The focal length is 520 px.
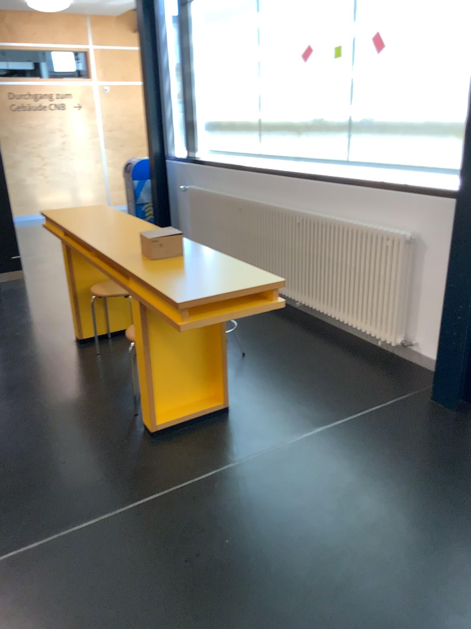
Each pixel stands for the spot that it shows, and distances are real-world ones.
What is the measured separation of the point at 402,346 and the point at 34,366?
2.44 metres

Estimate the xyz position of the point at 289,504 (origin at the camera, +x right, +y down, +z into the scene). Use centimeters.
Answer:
(23, 83, 219)

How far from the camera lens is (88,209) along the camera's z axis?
12.9 feet

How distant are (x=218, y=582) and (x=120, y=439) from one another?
102 cm

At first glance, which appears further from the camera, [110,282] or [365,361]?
[110,282]

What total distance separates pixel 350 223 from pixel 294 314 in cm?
96

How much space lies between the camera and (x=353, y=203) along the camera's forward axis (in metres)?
3.56

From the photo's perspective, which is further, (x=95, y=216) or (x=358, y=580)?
(x=95, y=216)

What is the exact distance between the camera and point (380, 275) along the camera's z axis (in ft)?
11.0

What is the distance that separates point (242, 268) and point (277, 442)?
0.92 m

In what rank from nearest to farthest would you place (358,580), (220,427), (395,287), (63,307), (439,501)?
(358,580)
(439,501)
(220,427)
(395,287)
(63,307)

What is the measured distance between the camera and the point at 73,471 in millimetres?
2420

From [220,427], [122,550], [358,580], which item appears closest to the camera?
[358,580]

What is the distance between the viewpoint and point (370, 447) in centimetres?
255

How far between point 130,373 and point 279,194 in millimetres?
1949

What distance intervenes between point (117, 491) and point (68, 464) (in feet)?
1.11

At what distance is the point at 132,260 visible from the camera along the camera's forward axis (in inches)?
101

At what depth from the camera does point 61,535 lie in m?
2.05

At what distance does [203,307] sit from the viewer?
2.07m

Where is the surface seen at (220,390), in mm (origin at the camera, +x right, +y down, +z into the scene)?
(-78, 470, 2932)

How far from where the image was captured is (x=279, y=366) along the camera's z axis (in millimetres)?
3385

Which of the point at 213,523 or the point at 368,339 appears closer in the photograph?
the point at 213,523

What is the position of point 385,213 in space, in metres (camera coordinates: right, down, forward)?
(0.97, -0.60, 3.34)
